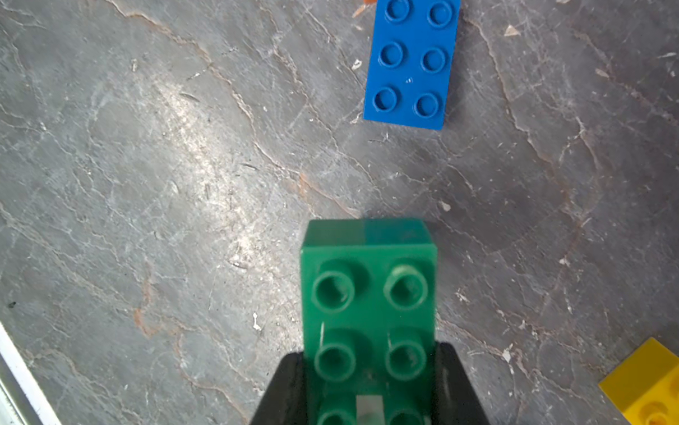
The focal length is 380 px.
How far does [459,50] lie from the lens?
155mm

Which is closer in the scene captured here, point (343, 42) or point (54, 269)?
point (343, 42)

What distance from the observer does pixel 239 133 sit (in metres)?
0.173

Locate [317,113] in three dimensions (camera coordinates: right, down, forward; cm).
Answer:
(-1.0, -4.2, 16.7)

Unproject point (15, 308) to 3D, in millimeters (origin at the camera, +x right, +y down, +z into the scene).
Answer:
(-161, 43, 202)

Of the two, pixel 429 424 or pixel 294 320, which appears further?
pixel 294 320

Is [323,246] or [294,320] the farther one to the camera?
[294,320]

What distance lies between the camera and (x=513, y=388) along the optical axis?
18.2 centimetres

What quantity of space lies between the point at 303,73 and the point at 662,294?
186mm

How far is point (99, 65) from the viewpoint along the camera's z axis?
0.174 meters

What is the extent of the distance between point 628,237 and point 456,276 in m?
0.078

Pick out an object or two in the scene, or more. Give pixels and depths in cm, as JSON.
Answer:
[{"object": "green brick", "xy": [369, 310], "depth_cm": 8.8}]

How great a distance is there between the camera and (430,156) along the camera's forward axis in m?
0.166

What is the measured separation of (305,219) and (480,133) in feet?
0.285

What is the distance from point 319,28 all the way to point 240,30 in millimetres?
36

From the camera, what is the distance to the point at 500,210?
0.167 meters

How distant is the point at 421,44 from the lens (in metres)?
0.139

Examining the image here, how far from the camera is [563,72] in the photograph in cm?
15.2
